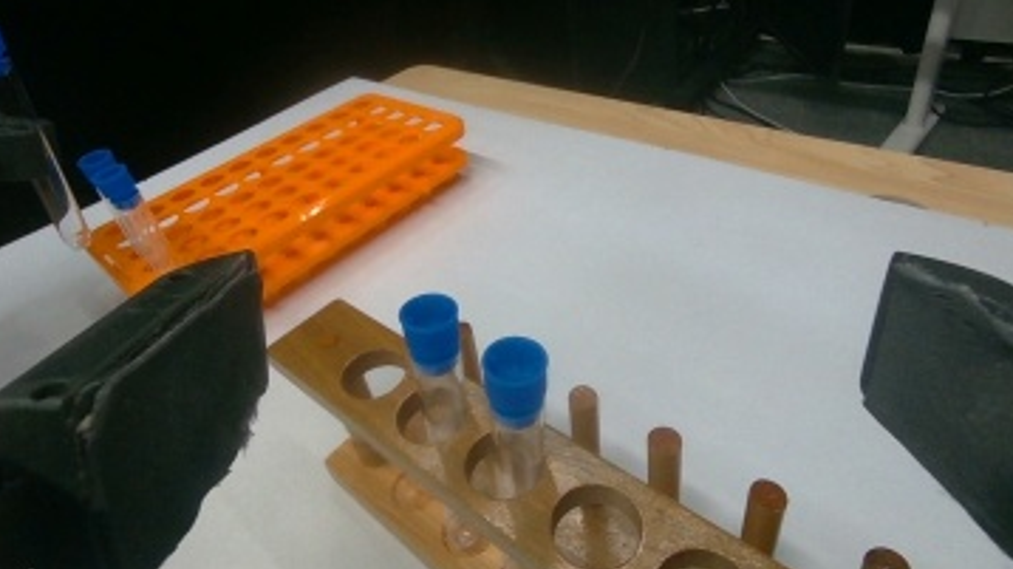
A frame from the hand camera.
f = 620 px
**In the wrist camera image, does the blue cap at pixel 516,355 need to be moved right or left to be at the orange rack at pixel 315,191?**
left

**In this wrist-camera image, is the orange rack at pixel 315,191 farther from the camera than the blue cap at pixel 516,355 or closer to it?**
farther

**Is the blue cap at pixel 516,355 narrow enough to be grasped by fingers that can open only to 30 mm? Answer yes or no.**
Yes.

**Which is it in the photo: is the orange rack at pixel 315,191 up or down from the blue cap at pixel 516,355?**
up

